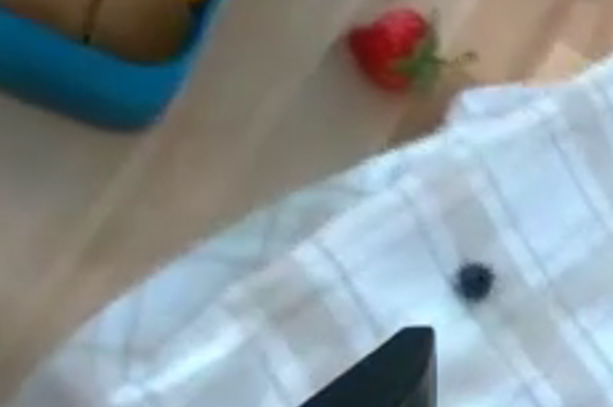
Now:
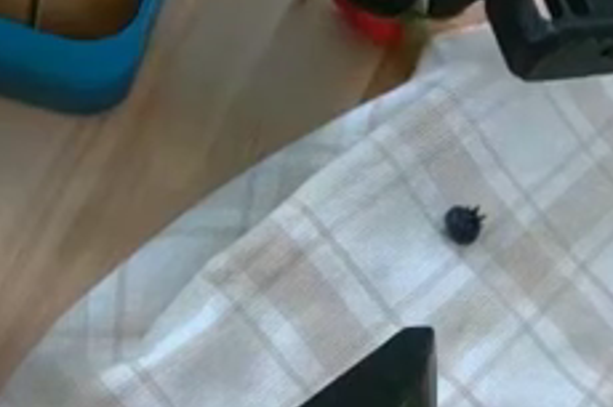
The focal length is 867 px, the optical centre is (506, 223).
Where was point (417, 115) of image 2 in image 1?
[440, 168]
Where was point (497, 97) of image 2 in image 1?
[517, 158]
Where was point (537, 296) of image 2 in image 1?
[538, 359]
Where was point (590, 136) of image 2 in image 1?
[603, 207]
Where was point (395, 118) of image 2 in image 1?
[419, 169]
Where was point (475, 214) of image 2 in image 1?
[488, 272]
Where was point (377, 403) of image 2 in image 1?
on the gripper
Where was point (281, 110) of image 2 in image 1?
[309, 148]
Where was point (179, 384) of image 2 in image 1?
out of view
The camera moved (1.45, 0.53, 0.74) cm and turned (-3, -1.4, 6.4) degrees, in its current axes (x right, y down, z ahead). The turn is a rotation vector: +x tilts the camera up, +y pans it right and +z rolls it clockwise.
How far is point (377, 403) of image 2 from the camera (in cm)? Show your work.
Same point in image 1: it moves with the camera, so can't triangulate
Depth by eye ~ 8.1 cm
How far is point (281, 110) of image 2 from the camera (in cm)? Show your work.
Same point in image 1: (309, 148)
Lens distortion: small
Corrected for the turn = (309, 148) rotated by (3, 1.4, -6.4) degrees = (321, 124)
Disparity in x = 321 - 281 = 40 px
Pixels from centre = 321 - 506 = -185 px
Depth = (focal length * move right - pixels from centre * move ahead) / disparity = (867 * 1.45 - (-185) * 0.74) / 40 = (1257.15 - (-136.9)) / 40 = 1394.05 / 40 = 34.9 cm
